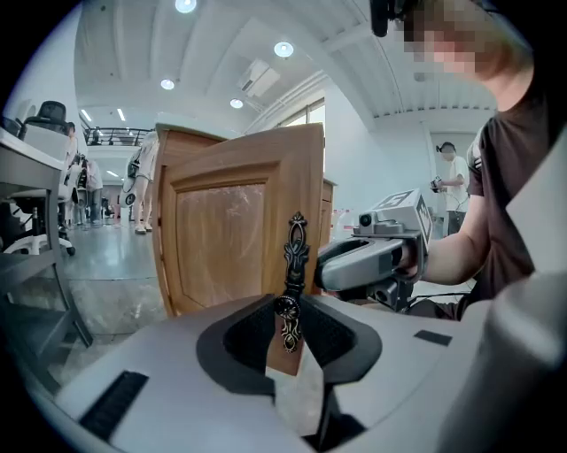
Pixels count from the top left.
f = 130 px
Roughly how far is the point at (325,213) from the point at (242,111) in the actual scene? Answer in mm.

7728 millimeters

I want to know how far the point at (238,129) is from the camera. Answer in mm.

5585 millimeters

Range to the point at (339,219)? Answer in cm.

212.9 centimeters

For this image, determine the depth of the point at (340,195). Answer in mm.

2926 millimeters

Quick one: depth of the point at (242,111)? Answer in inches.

204.0 inches

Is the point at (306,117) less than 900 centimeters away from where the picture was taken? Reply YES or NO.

YES

